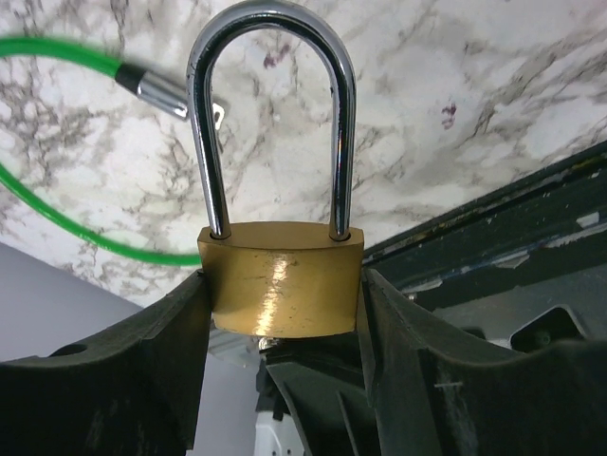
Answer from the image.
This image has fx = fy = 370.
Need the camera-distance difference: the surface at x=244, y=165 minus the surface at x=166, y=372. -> roughly 25.5 centimetres
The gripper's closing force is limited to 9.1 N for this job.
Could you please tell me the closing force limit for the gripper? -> It is 9.1 N.
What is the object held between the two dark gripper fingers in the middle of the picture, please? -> It is a brass-coloured padlock with a shiny metal shackle.
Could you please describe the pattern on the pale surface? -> It has a marbled pattern of white with grey and dark purplish veins and specks.
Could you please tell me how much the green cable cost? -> Sorry, the photo can't show that.
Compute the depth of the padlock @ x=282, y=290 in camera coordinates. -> roughly 12.9 centimetres
